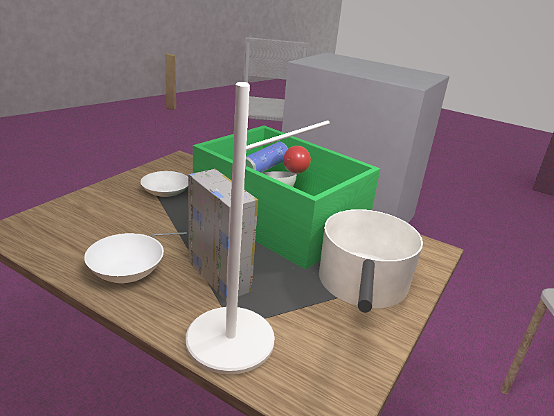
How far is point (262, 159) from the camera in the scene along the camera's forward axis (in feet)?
3.834

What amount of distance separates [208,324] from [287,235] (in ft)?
0.935

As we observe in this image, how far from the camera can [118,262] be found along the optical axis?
3.239 feet

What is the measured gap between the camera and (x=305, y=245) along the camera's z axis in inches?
39.47

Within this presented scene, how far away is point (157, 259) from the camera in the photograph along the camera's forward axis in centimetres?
97.1

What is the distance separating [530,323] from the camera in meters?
1.577

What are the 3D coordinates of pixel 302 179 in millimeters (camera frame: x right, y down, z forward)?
(69, -77, 1283)

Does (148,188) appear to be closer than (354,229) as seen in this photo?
No

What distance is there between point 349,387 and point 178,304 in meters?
0.351

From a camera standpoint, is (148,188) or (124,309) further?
(148,188)

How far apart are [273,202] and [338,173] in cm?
24.6

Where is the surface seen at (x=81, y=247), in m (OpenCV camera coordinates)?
(-0.431, 0.086, 1.032)

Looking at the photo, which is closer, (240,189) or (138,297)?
(240,189)

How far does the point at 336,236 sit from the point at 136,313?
45.6 centimetres

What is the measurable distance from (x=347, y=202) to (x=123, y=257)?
1.651 ft

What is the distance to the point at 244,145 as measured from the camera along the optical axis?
0.641 meters

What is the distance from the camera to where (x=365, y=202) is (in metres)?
1.133

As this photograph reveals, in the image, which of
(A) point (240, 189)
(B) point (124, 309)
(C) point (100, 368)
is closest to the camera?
(A) point (240, 189)

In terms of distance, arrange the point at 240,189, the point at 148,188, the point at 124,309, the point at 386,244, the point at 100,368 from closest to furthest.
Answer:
the point at 240,189
the point at 124,309
the point at 386,244
the point at 148,188
the point at 100,368

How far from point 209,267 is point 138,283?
0.478ft

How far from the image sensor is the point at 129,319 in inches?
33.38

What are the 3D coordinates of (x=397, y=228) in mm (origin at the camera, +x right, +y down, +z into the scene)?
(266, 45, 1031)

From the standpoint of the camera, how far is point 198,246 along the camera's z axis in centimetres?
95.3
